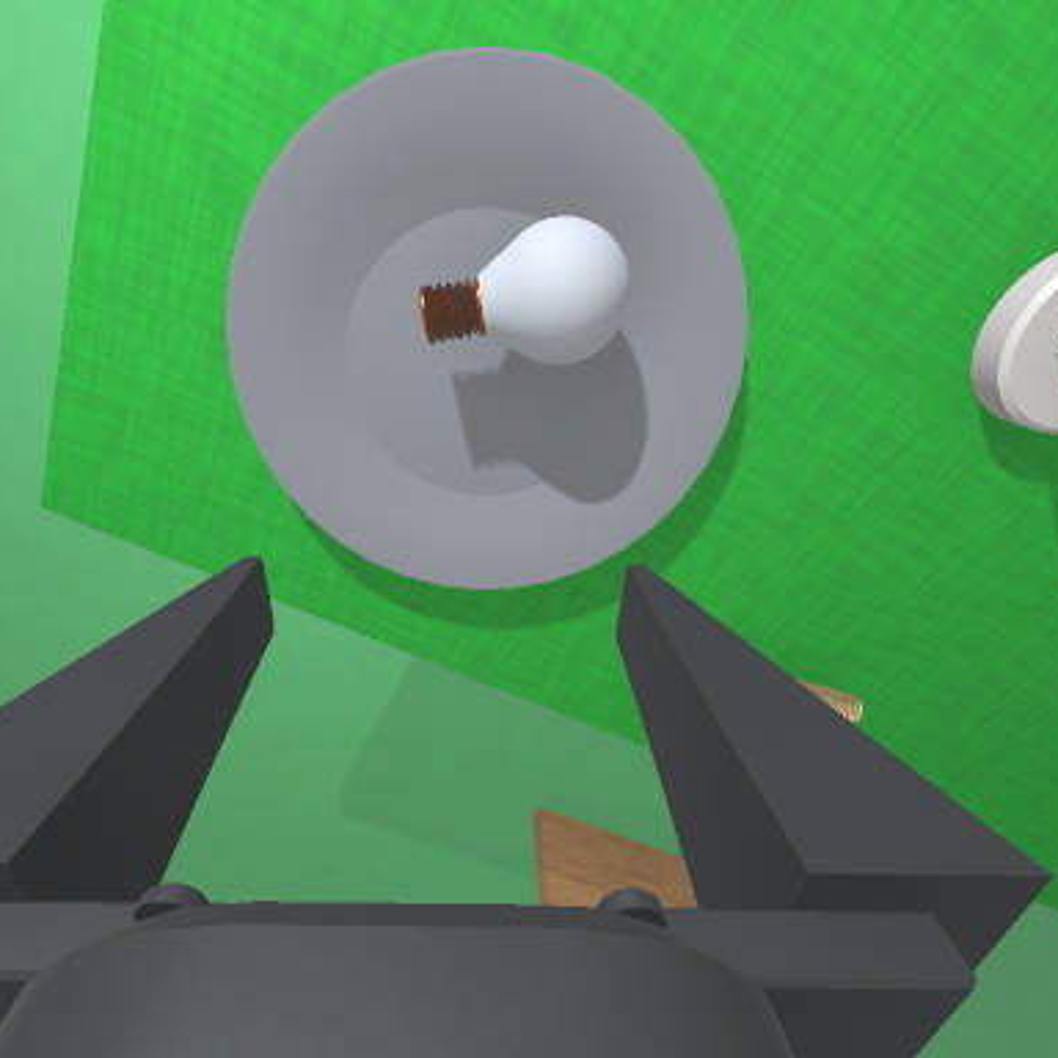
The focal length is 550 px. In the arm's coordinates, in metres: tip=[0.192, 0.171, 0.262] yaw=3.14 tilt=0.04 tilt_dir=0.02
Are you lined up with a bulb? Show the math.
Bulb: at (538, 293)
Spot straight below the gripper: (478, 374)
Gap right in the image ≈ 0.025 m
Gap up in the image ≈ 0.044 m
Image right, in the arm's axes = (cos(yaw), sin(yaw)) = (cos(3.14), sin(3.14)) = (-1.000, 0.002)
Image up, in the arm's axes = (-sin(yaw), cos(yaw)) = (-0.002, -1.000)
Move = gap right × image right + gap up × image up = 0.025 × (-1.000, 0.002) + 0.044 × (-0.002, -1.000) = (-0.025, -0.044) m
Target = tip + move = (0.192, 0.171) + (-0.025, -0.044) = (0.167, 0.127) m
Distance to move = √((-0.025)² + (-0.044)²) = 0.051 m
Lined up (within 0.02 m)? 0.051 ≥ 0.02, so no
